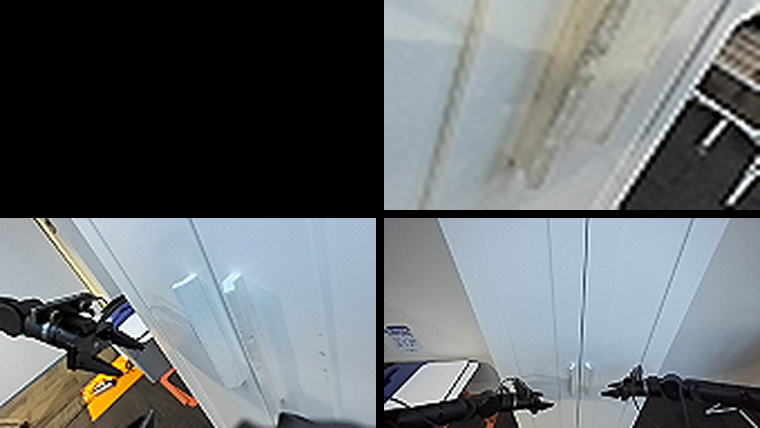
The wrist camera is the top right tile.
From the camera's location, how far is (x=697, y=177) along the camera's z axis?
1868mm

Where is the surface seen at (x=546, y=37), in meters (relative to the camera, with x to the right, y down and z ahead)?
(-0.014, -0.038, 0.253)

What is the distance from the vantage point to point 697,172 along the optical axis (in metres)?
1.892

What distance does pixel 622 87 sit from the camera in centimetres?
33.1

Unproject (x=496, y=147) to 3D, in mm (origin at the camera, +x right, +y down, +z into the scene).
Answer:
(-50, 28, 296)

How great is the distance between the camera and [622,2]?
0.749 ft

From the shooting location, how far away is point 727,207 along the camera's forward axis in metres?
1.778

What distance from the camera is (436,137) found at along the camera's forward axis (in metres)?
0.235

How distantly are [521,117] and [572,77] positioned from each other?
0.054 meters

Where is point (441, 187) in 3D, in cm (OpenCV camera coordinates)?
(-8.2, 5.2, 27.6)

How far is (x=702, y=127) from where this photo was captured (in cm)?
218.2

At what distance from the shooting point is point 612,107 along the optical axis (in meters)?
0.345

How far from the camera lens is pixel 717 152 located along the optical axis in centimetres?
205.9
